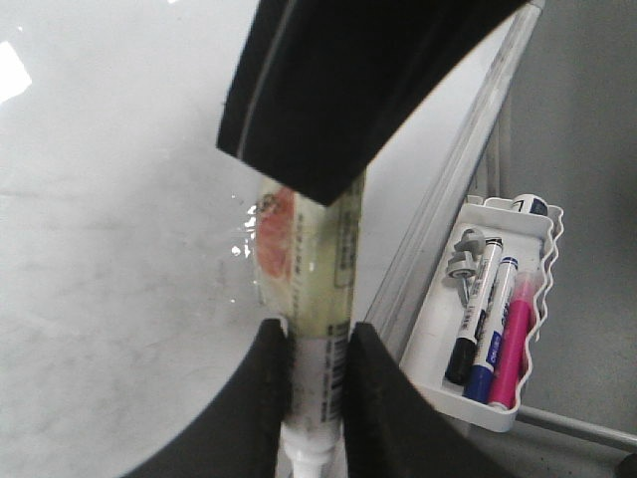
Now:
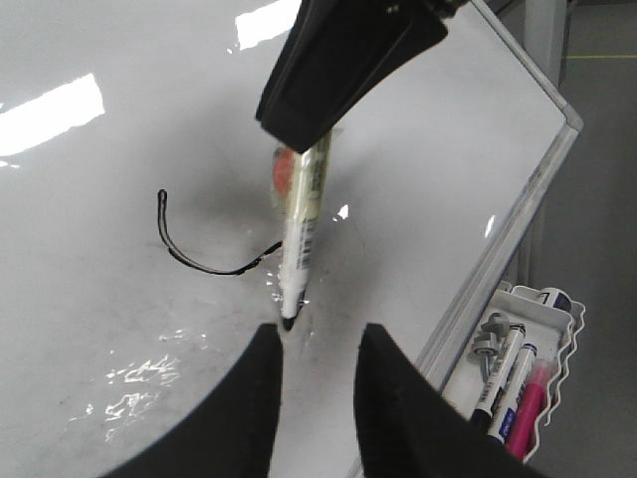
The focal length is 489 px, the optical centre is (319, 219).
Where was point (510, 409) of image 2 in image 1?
[495, 333]
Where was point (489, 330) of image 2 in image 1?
[463, 249]
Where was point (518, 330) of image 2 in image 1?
[494, 244]
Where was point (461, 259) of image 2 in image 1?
[419, 166]
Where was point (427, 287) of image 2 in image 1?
[380, 205]
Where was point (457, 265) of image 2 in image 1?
[415, 174]
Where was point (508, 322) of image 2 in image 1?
[483, 237]
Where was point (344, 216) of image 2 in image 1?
hidden
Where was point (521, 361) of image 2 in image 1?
[501, 278]
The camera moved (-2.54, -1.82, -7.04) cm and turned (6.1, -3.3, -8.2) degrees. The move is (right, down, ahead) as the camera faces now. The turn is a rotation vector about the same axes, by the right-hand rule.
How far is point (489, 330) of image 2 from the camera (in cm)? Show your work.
Match in image 1: (463, 249)
Lens distortion: small
With the camera's turn undone = (463, 249) rotated by (-6.1, 3.3, 8.2) degrees = (487, 326)
Parallax in y = 326 - 330 = -4 px, too small to triangulate
Estimated depth ≈ 49.1 cm
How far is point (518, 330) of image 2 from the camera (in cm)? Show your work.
Match in image 1: (494, 244)
Lens distortion: small
With the camera's turn undone = (494, 244) rotated by (-6.1, 3.3, 8.2) degrees = (520, 326)
Parallax in y = 326 - 330 = -4 px, too small to triangulate
Estimated depth ≈ 49.7 cm
